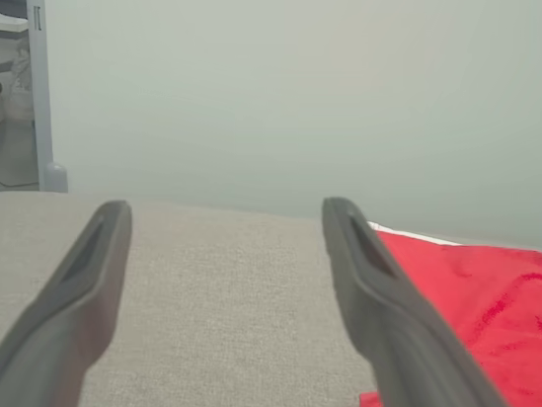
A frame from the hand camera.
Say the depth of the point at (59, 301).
Estimated at 7.7 centimeters.
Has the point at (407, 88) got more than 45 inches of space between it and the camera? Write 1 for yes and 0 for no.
0
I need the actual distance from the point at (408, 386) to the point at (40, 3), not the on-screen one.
Roughly 80.5 centimeters in a straight line.
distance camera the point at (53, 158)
Its depth is about 84.5 centimeters.
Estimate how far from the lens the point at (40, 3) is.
Close to 70.1 centimeters.
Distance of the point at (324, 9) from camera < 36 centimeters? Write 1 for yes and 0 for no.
0
